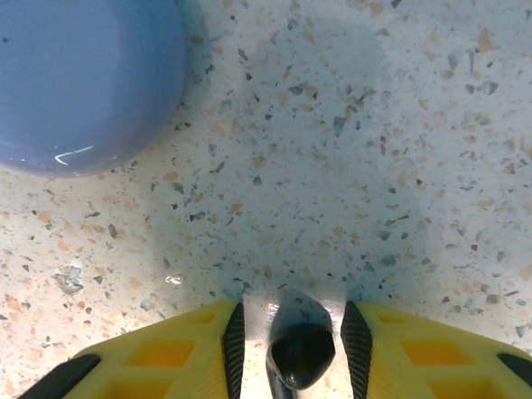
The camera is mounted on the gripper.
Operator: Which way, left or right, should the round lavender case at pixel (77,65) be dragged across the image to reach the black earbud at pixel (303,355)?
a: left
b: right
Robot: b
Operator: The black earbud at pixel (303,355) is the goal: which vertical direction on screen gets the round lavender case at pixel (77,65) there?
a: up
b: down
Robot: b
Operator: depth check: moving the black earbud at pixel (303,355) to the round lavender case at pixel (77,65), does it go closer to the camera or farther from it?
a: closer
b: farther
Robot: a
